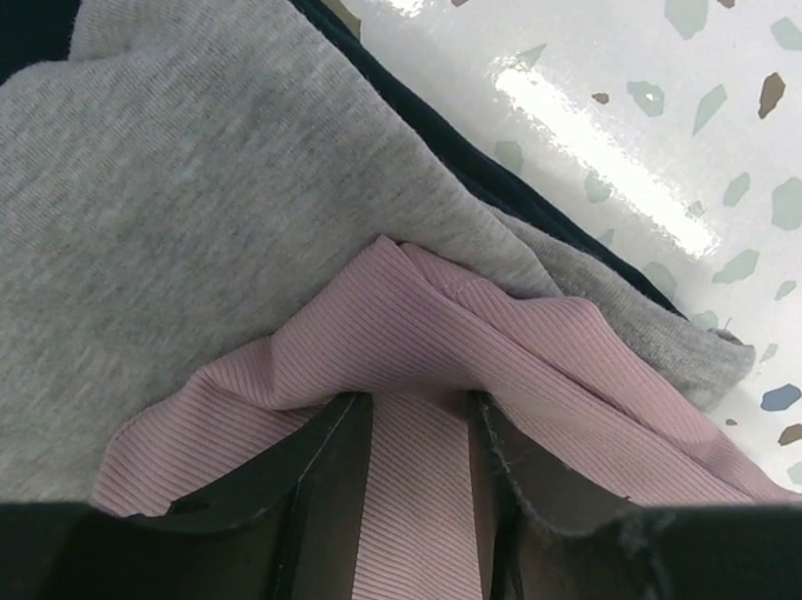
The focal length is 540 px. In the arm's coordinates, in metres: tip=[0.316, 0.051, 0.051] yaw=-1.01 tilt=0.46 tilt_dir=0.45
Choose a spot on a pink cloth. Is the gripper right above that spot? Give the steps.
Pink cloth: pixel (413, 330)
Spot straight below the gripper: (418, 395)
Gap right in the image: about -0.001 m
Gap up in the image: about 0.025 m
Image right, in the arm's axes = (cos(yaw), sin(yaw)) = (cos(-1.01), sin(-1.01)) = (0.532, -0.847)
Image up, in the arm's axes = (-sin(yaw), cos(yaw)) = (0.847, 0.532)
Move = gap right * image right + gap up * image up = -0.001 * (0.532, -0.847) + 0.025 * (0.847, 0.532) = (0.021, 0.014) m
Goal = tip + move = (0.316, 0.051) + (0.021, 0.014) = (0.337, 0.065) m
Distance to move = sqrt(0.021^2 + 0.014^2) = 0.025 m
Lined up (within 0.02 m)? 0.025 >= 0.02, so no
